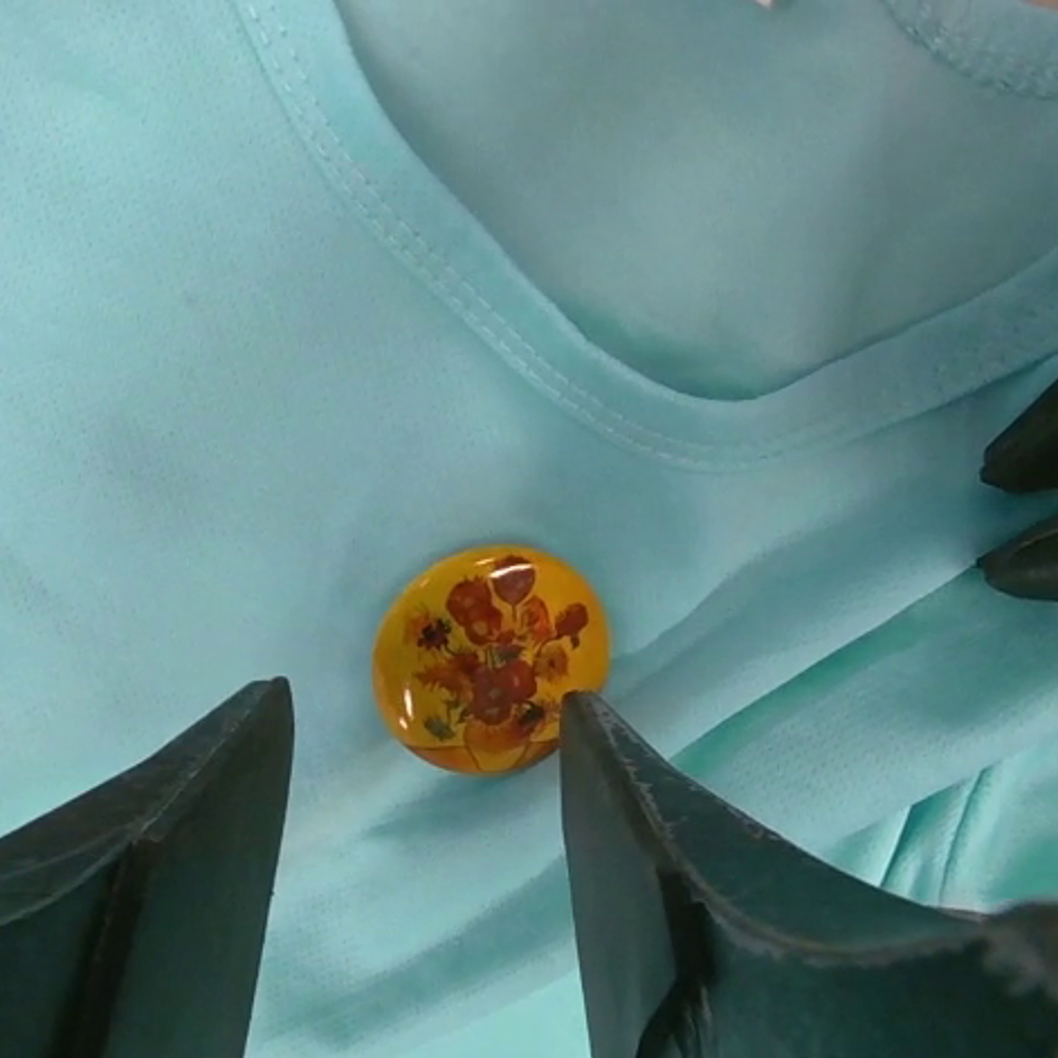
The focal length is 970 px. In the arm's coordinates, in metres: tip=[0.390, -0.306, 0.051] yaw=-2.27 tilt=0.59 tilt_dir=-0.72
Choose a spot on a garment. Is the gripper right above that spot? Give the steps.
Garment: at (41, 365)
Where the gripper would land: (429, 647)
Gap right in the image ≈ -0.065 m
Gap up in the image ≈ 0.049 m
Image right, in the arm's axes = (cos(yaw), sin(yaw)) = (cos(-2.27), sin(-2.27)) = (-0.644, -0.765)
Image up, in the arm's axes = (-sin(yaw), cos(yaw)) = (0.765, -0.644)
Move = gap right × image right + gap up × image up = -0.065 × (-0.644, -0.765) + 0.049 × (0.765, -0.644) = (0.079, 0.018) m
New position = tip + move = (0.390, -0.306) + (0.079, 0.018) = (0.469, -0.288) m
Distance to move = √(0.079² + 0.018²) = 0.081 m
Lined up (within 0.02 m)? 0.081 ≥ 0.02, so no
